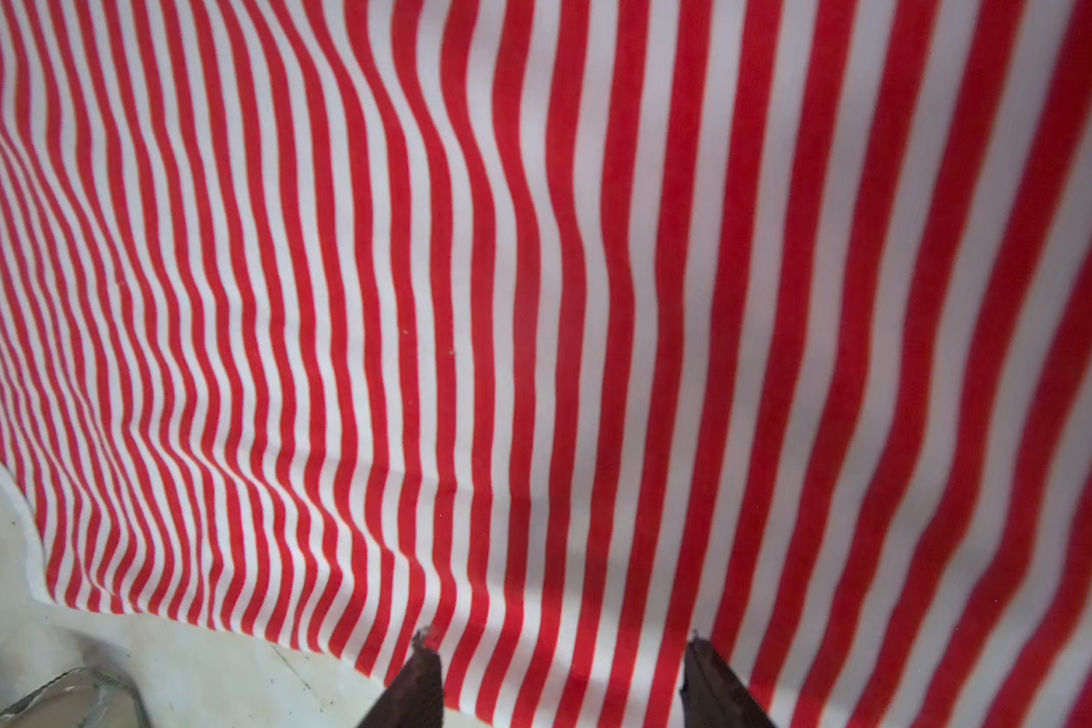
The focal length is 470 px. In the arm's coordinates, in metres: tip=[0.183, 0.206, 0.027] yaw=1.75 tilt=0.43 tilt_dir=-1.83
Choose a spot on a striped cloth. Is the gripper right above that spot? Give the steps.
Striped cloth: at (577, 331)
Where the gripper would land: (588, 610)
Gap right in the picture: about -0.002 m
Gap up in the picture: about 0.061 m
Picture right, in the arm's axes = (cos(yaw), sin(yaw)) = (cos(1.75), sin(1.75)) = (-0.178, 0.984)
Picture up, in the arm's axes = (-sin(yaw), cos(yaw)) = (-0.984, -0.178)
Move = gap right * picture right + gap up * picture up = -0.002 * (-0.178, 0.984) + 0.061 * (-0.984, -0.178) = (-0.060, -0.013) m
Goal = tip + move = (0.183, 0.206) + (-0.060, -0.013) = (0.123, 0.193) m
Length of the move = sqrt((-0.060)^2 + (-0.013)^2) = 0.061 m
Lined up (within 0.02 m)? 0.061 >= 0.02, so no
